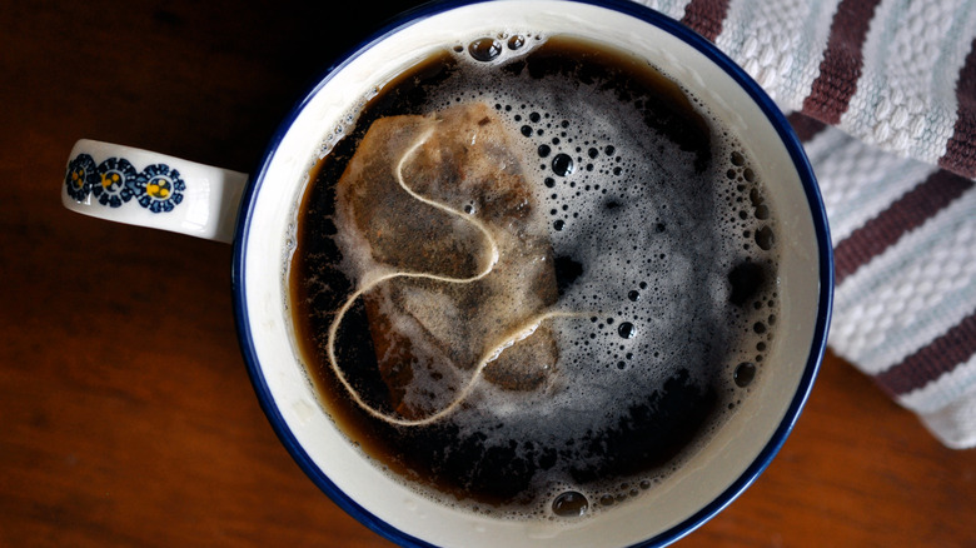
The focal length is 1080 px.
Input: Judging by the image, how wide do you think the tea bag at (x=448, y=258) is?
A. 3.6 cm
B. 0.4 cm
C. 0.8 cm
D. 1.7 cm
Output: A
